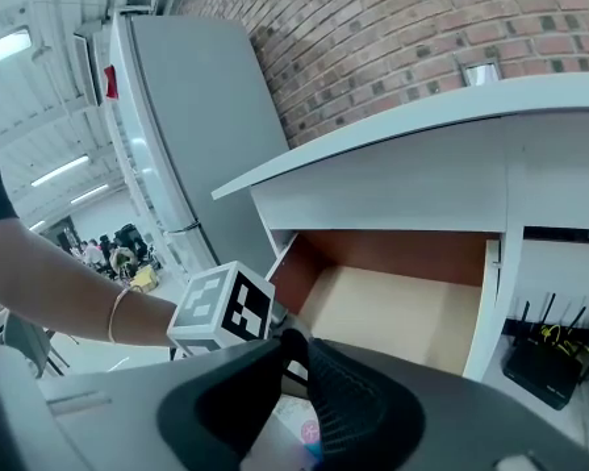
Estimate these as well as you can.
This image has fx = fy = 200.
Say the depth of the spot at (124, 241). 139.9 inches.
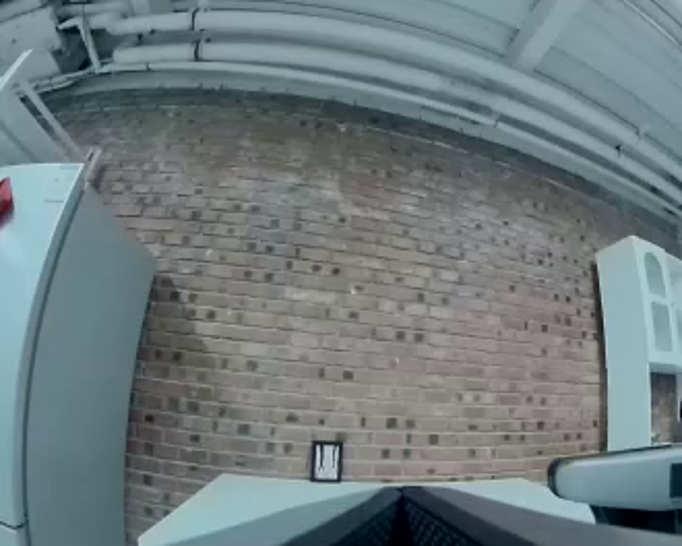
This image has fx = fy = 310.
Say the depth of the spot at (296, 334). 47.6 inches.
